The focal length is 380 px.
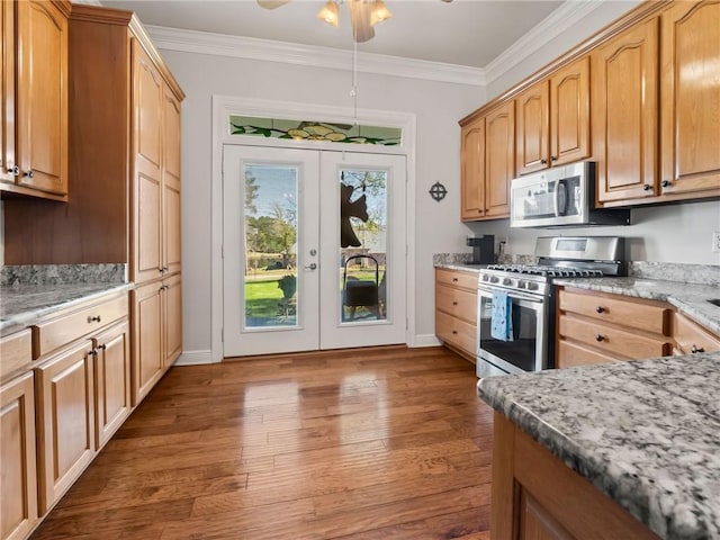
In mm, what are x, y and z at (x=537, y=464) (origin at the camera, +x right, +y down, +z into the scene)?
(250, 274, 543)

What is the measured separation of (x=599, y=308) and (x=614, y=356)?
0.84 feet

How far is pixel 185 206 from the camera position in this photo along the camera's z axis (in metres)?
3.44

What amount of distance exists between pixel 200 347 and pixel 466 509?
2.72 m

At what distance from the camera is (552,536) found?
1.68ft

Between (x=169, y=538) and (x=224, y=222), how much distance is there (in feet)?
8.55

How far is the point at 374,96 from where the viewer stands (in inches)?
151

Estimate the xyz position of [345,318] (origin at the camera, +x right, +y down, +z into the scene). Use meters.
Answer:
(-0.14, 0.50, 3.94)

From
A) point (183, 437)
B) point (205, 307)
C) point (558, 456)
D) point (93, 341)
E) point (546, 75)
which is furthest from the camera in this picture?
point (205, 307)

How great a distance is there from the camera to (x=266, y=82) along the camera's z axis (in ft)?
11.8

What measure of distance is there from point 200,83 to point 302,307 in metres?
2.24

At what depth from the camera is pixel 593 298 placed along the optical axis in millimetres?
2146

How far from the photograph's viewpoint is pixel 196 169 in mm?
3465

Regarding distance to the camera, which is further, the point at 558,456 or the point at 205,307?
the point at 205,307

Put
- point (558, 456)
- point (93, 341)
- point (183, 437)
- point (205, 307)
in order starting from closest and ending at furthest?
point (558, 456) → point (93, 341) → point (183, 437) → point (205, 307)

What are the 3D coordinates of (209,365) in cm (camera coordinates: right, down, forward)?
(-136, 86, 349)

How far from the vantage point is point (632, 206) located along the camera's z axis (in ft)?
7.98

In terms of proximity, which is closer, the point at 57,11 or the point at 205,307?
the point at 57,11

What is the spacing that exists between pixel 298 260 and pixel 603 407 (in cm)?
338

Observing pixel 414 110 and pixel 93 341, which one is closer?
pixel 93 341

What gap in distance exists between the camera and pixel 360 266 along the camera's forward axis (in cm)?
396

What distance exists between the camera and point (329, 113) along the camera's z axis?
375 centimetres

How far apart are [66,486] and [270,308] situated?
2258 millimetres
